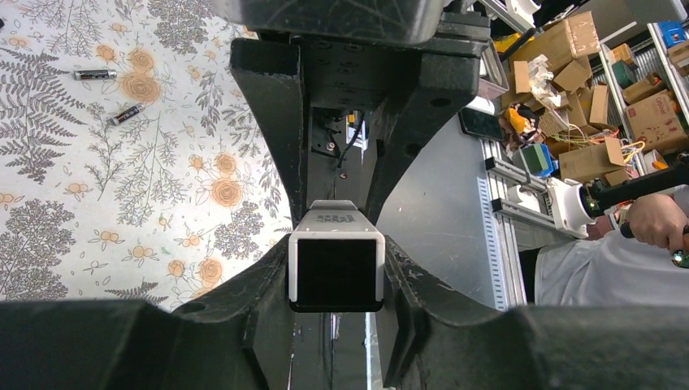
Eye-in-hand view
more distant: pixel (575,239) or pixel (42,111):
Pixel (575,239).
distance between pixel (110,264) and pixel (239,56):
0.37 meters.
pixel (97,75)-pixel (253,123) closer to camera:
Pixel (97,75).
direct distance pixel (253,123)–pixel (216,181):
0.12 meters.
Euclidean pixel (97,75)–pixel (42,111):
0.07 meters.
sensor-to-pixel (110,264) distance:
0.37 meters.
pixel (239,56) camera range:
0.10 meters.
